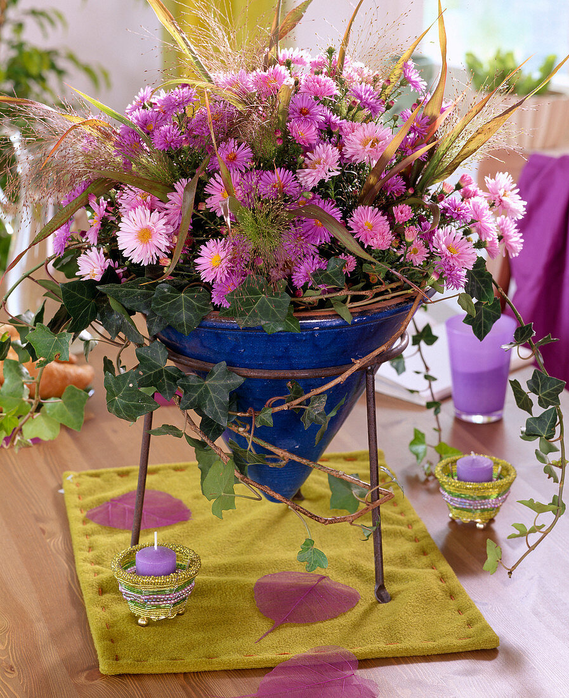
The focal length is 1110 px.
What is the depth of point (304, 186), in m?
0.813
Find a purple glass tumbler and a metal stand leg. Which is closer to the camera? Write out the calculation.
Purple glass tumbler: at (479, 369), depth ≈ 116.9 cm
Metal stand leg: at (374, 483), depth ≈ 89.5 cm
Comparison: 89.5 < 116.9
Closer to the camera: metal stand leg
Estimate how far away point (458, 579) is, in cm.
94.7
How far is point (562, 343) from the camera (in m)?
1.427
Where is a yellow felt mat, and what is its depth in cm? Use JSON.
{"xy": [255, 556], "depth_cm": 98.2}
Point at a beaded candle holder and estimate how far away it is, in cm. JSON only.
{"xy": [156, 587], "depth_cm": 87.0}
